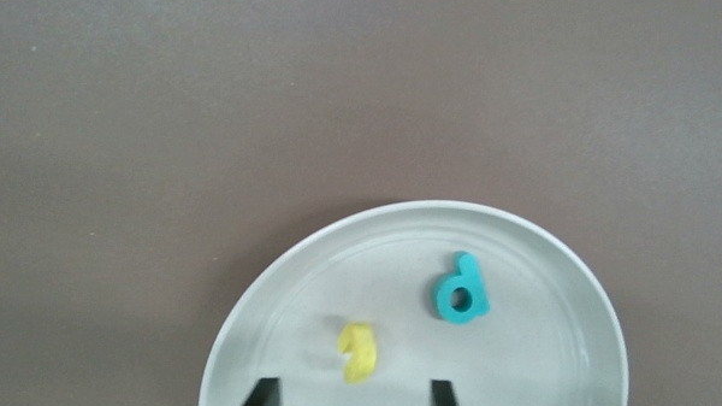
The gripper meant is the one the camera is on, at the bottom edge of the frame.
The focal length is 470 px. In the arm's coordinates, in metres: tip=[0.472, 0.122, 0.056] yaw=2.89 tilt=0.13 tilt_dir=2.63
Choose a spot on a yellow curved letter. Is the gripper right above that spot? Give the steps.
Yellow curved letter: pixel (357, 353)
Spot straight below the gripper: (350, 349)
Error right in the picture ≈ 0.004 m
Error up in the picture ≈ -0.002 m
Picture right, in the arm's axes = (cos(yaw), sin(yaw)) = (cos(2.89), sin(2.89)) = (-0.969, 0.249)
Picture up, in the arm's axes = (-sin(yaw), cos(yaw)) = (-0.249, -0.969)
Move = error right × picture right + error up × picture up = 0.004 × (-0.969, 0.249) + (-0.002) × (-0.249, -0.969) = (-0.003, 0.003) m
Goal = tip + move = (0.472, 0.122) + (-0.003, 0.003) = (0.469, 0.125) m
Distance to move = √((-0.003)² + 0.003²) = 0.004 m
Lined up (within 0.02 m)? 0.004 < 0.02, so yes
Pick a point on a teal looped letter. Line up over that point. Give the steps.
Teal looped letter: pixel (460, 292)
Spot straight below the gripper: (350, 349)
Error right in the picture ≈ 0.053 m
Error up in the picture ≈ 0.024 m
Picture right, in the arm's axes = (cos(yaw), sin(yaw)) = (cos(2.89), sin(2.89)) = (-0.969, 0.249)
Picture up, in the arm's axes = (-sin(yaw), cos(yaw)) = (-0.249, -0.969)
Move = error right × picture right + error up × picture up = 0.053 × (-0.969, 0.249) + 0.024 × (-0.249, -0.969) = (-0.057, -0.010) m
Goal = tip + move = (0.472, 0.122) + (-0.057, -0.010) = (0.415, 0.112) m
Distance to move = √((-0.057)² + (-0.010)²) = 0.058 m
Lined up already (within 0.02 m)? 0.058 ≥ 0.02, so no
